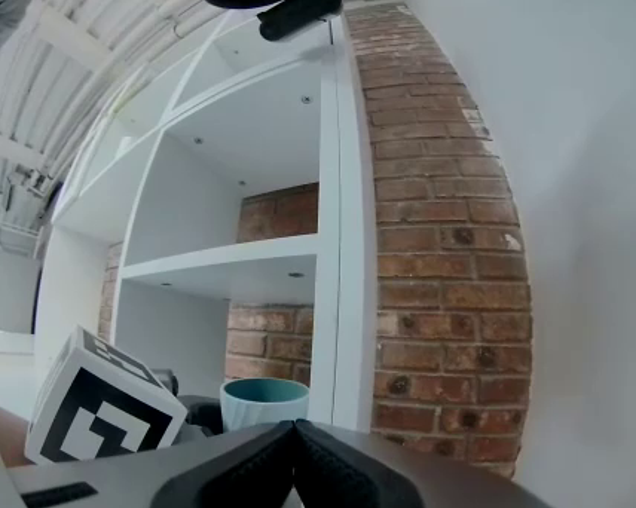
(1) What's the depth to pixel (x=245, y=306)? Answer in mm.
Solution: The camera is 496 mm from pixel (x=245, y=306).
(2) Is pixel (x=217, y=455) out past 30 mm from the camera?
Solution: Yes.
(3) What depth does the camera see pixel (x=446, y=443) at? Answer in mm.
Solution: About 290 mm from the camera.
